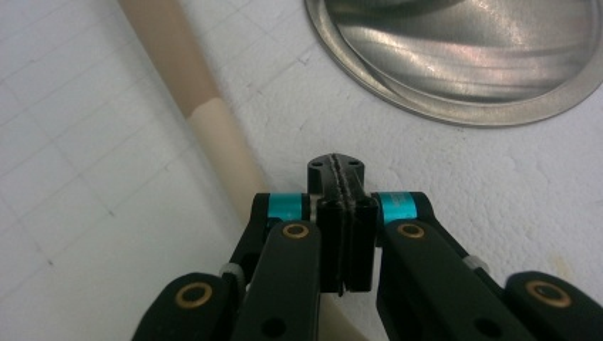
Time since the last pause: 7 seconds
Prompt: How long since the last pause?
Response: 7 seconds

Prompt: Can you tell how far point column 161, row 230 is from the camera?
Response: 4 inches, roughly.

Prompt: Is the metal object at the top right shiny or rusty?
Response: Shiny

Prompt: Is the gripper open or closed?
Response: The gripper is closed.

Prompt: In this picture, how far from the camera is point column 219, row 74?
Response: Looks like 5 inches.

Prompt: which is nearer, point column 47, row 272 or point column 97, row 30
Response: The closer one is point column 47, row 272.

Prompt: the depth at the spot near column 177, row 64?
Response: 5 inches or so.

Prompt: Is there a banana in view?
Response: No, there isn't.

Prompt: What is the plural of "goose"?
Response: Geese

